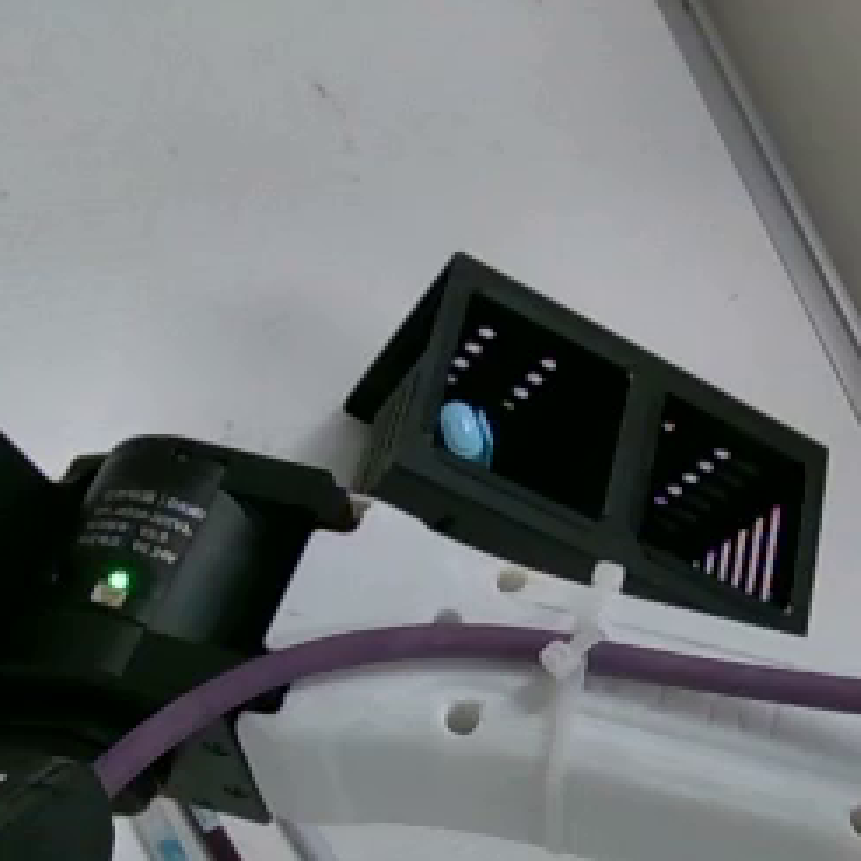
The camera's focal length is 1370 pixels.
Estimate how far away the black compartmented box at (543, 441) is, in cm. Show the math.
Physical size ≈ 21.4 cm
Endpoints: (380, 354), (809, 584)
Size in pixels = √((809 − 380)² + (584 − 354)²) = 487 px
Distance from the camera = focal length × physical size ÷ size in pixels = 1370 × 21.4 ÷ 487 = 60.2 cm
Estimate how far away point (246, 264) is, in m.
0.647
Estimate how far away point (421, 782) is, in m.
0.297
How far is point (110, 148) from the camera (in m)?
0.632
